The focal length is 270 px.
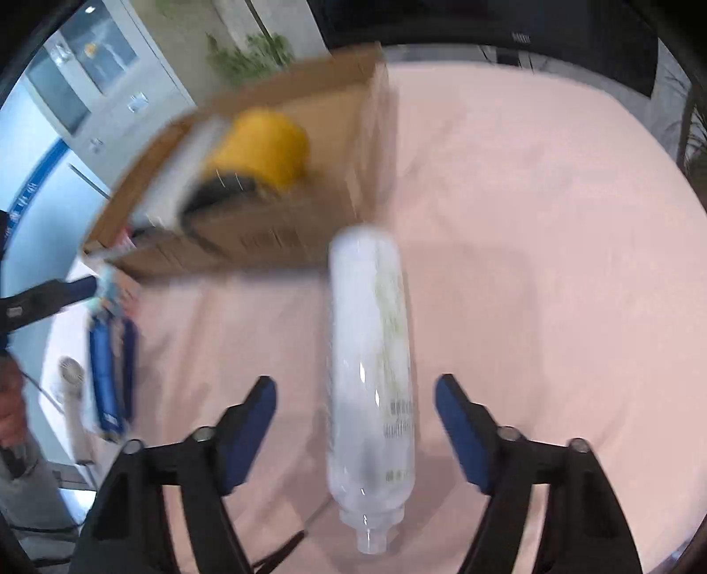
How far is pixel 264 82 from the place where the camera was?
0.309 metres

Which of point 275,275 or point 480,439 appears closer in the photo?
point 480,439

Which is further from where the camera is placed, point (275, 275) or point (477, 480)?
point (275, 275)

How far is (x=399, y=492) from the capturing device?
92 millimetres

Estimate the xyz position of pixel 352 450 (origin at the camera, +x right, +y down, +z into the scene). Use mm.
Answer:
(-1, 61, 101)

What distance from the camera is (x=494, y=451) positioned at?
6.2 cm

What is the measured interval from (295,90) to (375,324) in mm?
407

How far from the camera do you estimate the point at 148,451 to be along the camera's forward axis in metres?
0.059

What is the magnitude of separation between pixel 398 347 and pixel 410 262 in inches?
2.65

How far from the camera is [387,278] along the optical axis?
0.132 m

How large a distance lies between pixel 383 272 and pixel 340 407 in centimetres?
6.7

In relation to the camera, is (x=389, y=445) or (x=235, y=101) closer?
(x=389, y=445)

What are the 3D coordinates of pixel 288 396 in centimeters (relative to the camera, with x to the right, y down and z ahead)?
(-4.0, 5.7, 15.6)

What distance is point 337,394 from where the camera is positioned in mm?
114

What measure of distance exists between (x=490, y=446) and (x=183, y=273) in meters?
0.270

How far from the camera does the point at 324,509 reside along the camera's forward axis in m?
0.121

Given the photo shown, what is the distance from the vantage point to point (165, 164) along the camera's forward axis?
13.92 inches
